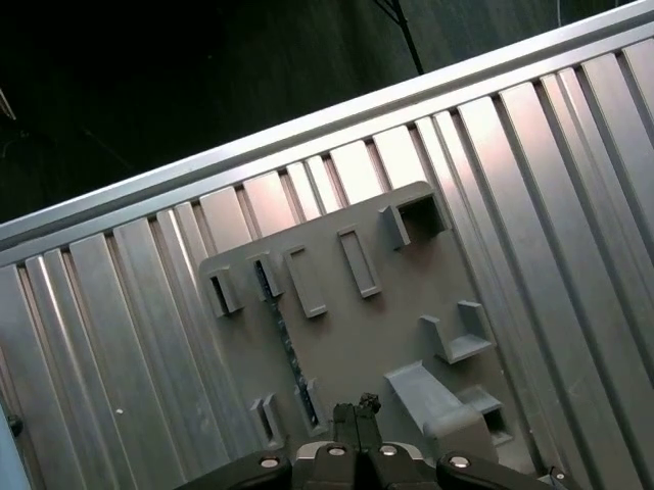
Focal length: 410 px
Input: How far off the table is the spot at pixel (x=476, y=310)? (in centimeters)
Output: 4.1 centimetres
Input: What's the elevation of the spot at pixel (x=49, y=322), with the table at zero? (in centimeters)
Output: 0.0 centimetres
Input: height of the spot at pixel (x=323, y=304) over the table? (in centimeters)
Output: 1.5 centimetres
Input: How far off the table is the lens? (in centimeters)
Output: 34.5 centimetres
